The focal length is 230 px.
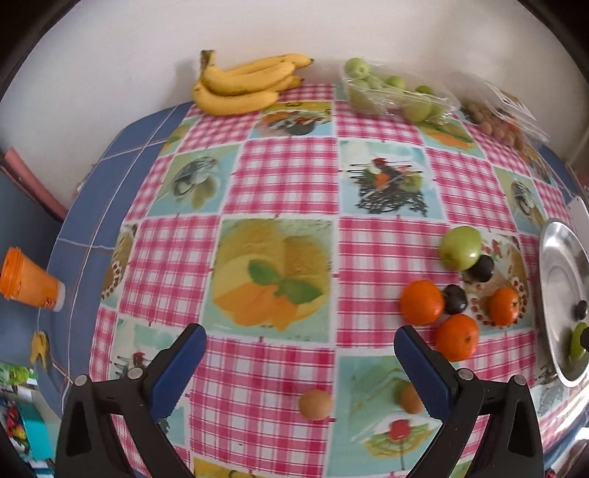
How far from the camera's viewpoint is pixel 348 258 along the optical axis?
204mm

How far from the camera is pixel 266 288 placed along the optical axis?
0.200 m

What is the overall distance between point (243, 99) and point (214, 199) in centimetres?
20.2

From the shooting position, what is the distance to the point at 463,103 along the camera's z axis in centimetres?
29.9

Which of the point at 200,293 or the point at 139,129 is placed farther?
the point at 139,129

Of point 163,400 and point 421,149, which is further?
point 421,149

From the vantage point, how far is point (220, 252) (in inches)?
8.63

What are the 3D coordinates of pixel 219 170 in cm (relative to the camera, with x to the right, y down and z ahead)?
(-10.3, -11.6, 26.7)

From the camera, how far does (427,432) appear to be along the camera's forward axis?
13.0 cm

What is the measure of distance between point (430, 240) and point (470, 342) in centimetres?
11.0

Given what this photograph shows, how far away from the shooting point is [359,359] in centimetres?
16.7

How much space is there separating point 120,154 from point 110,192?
13.2cm

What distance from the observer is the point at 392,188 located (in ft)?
0.756

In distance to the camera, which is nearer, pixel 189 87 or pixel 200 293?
pixel 200 293

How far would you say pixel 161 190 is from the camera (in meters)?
0.269

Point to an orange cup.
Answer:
(28, 283)

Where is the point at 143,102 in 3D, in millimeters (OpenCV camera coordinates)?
(-398, -402, 371)

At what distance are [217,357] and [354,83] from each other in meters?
0.371
